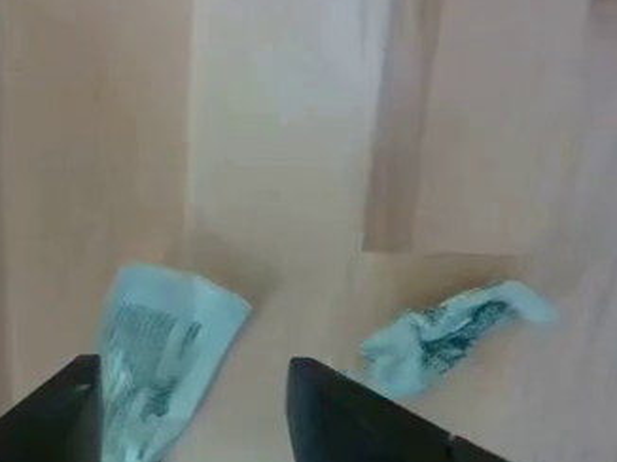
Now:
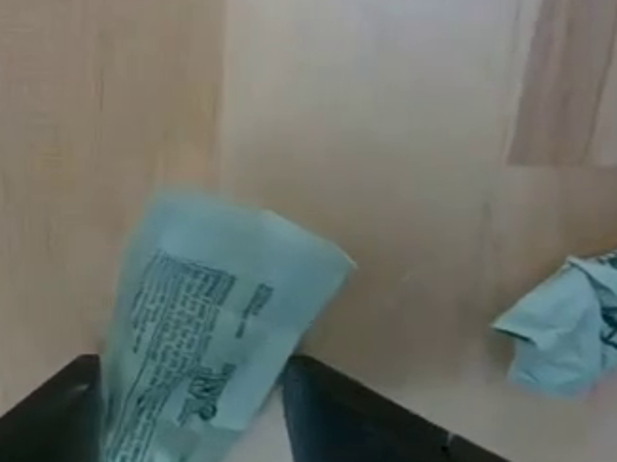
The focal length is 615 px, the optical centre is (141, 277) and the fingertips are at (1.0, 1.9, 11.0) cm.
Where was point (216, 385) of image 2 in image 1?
[166, 392]
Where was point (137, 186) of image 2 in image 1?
[124, 260]
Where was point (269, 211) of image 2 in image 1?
[199, 275]
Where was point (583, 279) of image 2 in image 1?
[411, 323]
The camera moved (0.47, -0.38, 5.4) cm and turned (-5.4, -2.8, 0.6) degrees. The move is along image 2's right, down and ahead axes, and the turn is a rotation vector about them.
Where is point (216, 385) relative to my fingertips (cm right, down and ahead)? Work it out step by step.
Same point in image 1: (166, 392)
Lens distortion: small
Without the rotation = (166, 392) rotated by (5.4, 2.8, -0.6) degrees = (197, 333)
Shift in y = 333 − 385 = -52 px
Pixels from centre = 333 − 277 = 56 px
Depth = (focal length × move down − pixels from centre × move ahead) / shift = (615 × (-0.38) − 56 × 5.4) / (-52) = (-233.7 − 302.4) / (-52) = -536.1 / (-52) = 10.3 cm
Right of the camera = (x − centre x) × depth / focal length = (216 − 141) × 10.3 / 615 = 1.3 cm
Down from the camera = (y − centre y) × depth / focal length = (385 − 277) × 10.3 / 615 = 1.8 cm
From the fingertips = (right, down, depth) − fingertips = (1.3, 1.8, 10.3) − (1.0, 1.9, 11.0) = (0.3, -0.1, -0.7) cm
Would closing now pinch that exact spot? yes
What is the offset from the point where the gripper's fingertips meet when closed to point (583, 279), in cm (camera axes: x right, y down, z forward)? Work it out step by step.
Same point in image 1: (411, 323)
Lens distortion: small
Without the rotation = (411, 323) rotated by (5.4, 2.8, -0.6) degrees = (447, 262)
Shift in x = 447 − 583 = -136 px
Pixels from centre = 447 − 141 = 306 px
Depth = (focal length × move right − pixels from centre × move ahead) / shift = (615 × 0.47 − 306 × 5.4) / (-136) = (289.05 − 1652.4) / (-136) = -1363.35 / (-136) = 10.0 cm
Right of the camera = (x − centre x) × depth / focal length = (583 − 141) × 10.0 / 615 = 7.2 cm
Down from the camera = (y − centre y) × depth / focal length = (279 − 277) × 10.0 / 615 = 0.0 cm
From the fingertips = (right, down, depth) − fingertips = (7.2, 0.0, 10.0) − (1.0, 1.9, 11.0) = (6.2, -1.9, -1.0) cm
Would closing now pinch that exact spot? no
